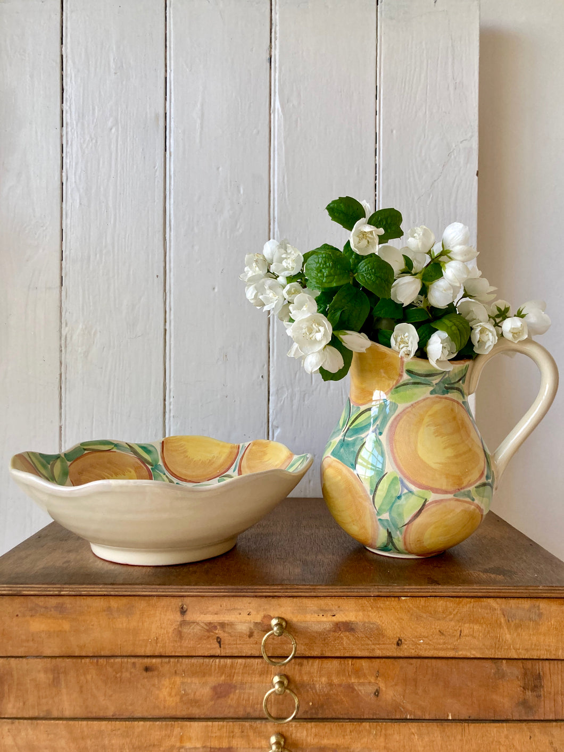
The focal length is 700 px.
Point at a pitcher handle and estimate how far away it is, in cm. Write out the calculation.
Location: (534, 408)
Opposite edges: (496, 486), (527, 339)
Apparent span = √((527 − 496)² + (486 − 339)²) = 150 px
Physical span ≈ 15.0 cm
Depth = focal length × physical span / apparent span = 700 × 15.0 / 150 = 70.0 cm
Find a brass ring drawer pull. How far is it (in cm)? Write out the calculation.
Location: (278, 633)
Opposite edges: (278, 665), (279, 616)
Apparent span = √((279 − 278)² + (665 − 616)²) = 49 px
Physical span ≈ 4.3 cm
Depth = focal length × physical span / apparent span = 700 × 4.3 / 49 = 61.4 cm
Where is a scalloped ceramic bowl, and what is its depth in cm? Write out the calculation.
Location: (161, 492)
Opposite edges: (27, 495), (301, 479)
Apparent span = √((301 − 27)² + (495 − 479)²) = 274 px
Physical span ≈ 25.5 cm
Depth = focal length × physical span / apparent span = 700 × 25.5 / 274 = 65.1 cm
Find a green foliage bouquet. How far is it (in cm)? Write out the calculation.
Location: (384, 293)
Opposite edges: (240, 277), (549, 318)
Apparent span = √((549 − 240)² + (318 − 277)²) = 312 px
Physical span ≈ 28.8 cm
Depth = focal length × physical span / apparent span = 700 × 28.8 / 312 = 64.6 cm
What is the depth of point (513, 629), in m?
0.614
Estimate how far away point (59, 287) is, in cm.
96.4
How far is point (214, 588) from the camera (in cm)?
62.2
